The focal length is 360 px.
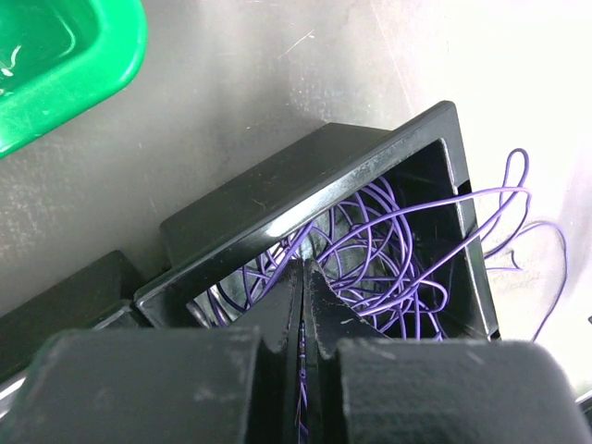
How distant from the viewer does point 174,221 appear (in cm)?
16.0

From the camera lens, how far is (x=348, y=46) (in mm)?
185

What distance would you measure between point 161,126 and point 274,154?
5.5 centimetres

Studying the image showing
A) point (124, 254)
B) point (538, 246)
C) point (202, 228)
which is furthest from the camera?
point (538, 246)

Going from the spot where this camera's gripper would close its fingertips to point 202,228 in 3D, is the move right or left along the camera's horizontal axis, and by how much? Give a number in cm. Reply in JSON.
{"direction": "left", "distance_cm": 3.7}

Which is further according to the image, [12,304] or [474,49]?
[474,49]

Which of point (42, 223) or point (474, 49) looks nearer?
point (42, 223)

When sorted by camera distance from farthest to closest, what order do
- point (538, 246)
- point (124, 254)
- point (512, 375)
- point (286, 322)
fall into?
point (538, 246) > point (124, 254) > point (286, 322) > point (512, 375)

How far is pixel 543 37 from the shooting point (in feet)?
0.796

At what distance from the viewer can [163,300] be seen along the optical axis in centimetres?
9.9

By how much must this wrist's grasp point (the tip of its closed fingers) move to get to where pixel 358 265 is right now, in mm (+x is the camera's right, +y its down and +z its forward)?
(33, 6, 65)

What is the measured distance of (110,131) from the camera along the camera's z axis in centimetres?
15.0

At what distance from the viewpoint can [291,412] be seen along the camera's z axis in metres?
0.063

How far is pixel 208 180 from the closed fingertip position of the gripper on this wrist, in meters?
0.065

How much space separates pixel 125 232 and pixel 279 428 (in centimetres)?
13.1

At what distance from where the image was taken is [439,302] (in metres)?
0.183

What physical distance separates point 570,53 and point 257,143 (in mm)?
245

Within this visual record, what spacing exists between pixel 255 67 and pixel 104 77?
8.9 centimetres

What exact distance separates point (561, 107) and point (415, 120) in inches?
8.91

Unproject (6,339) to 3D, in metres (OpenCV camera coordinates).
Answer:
(-0.102, 0.040, 0.124)

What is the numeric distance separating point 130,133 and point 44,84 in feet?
0.220

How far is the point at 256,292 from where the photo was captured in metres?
0.188

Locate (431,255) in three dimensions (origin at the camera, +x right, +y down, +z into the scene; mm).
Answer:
(60, 15, 166)

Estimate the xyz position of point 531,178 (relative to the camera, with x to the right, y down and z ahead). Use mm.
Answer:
(182, -35, 283)

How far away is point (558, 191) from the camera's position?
0.304 m

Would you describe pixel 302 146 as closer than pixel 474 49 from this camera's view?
Yes

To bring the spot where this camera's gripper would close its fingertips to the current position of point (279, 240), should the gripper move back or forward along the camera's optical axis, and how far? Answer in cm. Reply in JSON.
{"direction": "back", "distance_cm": 3.9}
